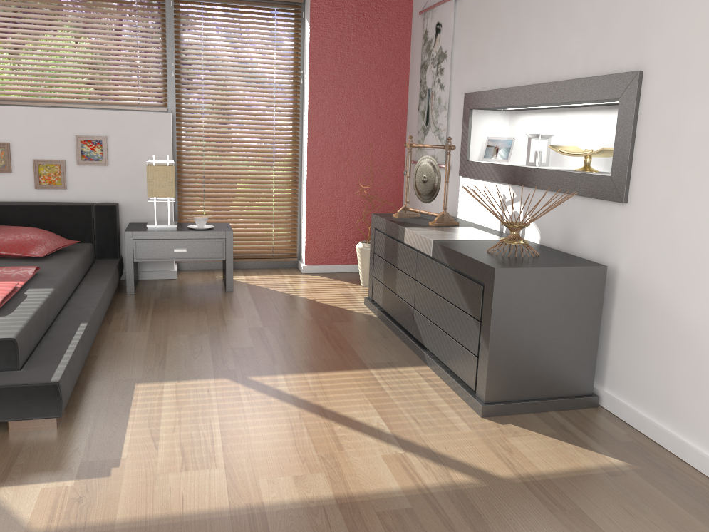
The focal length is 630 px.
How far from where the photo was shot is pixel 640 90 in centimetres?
244

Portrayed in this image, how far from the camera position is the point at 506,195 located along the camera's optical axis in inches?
137

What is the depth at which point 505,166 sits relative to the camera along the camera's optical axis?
11.3ft

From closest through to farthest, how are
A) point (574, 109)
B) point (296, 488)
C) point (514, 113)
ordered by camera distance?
point (296, 488) → point (574, 109) → point (514, 113)

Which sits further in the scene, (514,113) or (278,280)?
(278,280)

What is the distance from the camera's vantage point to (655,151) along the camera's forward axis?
237cm

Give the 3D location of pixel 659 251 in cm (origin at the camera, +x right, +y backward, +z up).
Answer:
(114, -236, 5)

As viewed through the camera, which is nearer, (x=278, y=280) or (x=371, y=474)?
(x=371, y=474)

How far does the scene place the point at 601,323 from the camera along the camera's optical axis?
2.71m

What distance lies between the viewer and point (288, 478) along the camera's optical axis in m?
2.03

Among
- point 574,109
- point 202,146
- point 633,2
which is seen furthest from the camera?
point 202,146

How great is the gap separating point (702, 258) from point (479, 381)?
0.94 metres

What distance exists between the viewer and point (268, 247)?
16.8ft

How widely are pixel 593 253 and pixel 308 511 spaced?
65.5 inches

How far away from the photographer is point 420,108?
15.4 ft

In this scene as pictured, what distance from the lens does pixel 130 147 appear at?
4.44 meters

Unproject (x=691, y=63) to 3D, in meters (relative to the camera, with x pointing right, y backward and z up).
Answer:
(1.17, -2.20, 0.70)

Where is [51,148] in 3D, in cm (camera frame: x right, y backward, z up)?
(-207, -431, 80)

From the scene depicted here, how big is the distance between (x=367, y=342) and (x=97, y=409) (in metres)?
1.43

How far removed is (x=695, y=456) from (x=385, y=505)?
1123mm

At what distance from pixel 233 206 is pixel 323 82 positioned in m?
1.20

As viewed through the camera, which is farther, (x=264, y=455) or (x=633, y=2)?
(x=633, y=2)

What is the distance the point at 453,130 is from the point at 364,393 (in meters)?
2.11
